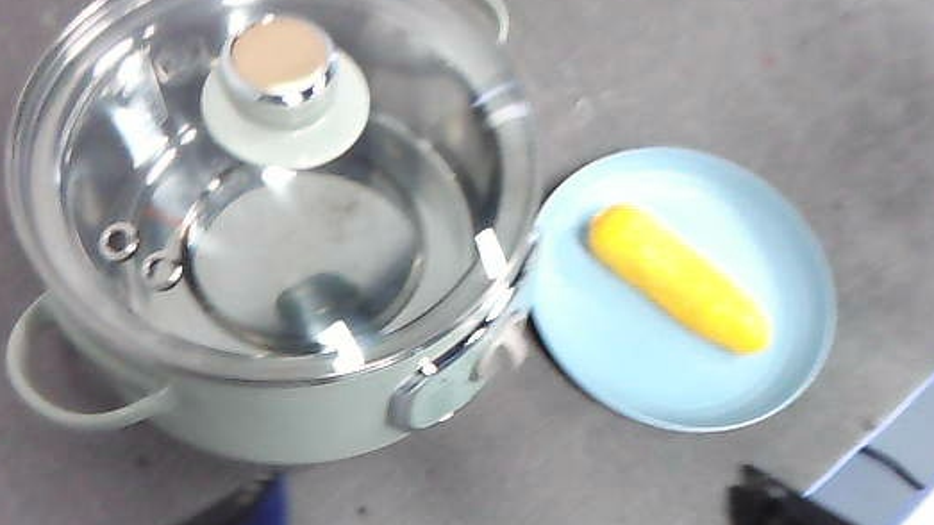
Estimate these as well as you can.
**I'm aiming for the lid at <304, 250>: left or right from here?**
Left.

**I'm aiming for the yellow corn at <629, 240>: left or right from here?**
Right.

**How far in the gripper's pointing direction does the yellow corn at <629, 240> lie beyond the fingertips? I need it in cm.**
38.2 cm.

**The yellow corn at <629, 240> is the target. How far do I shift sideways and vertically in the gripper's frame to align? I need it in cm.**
7.5 cm right, 5.2 cm down.

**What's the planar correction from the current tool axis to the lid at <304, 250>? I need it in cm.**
11.8 cm left, 4.8 cm down.

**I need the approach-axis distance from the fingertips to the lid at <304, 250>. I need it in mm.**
338 mm.

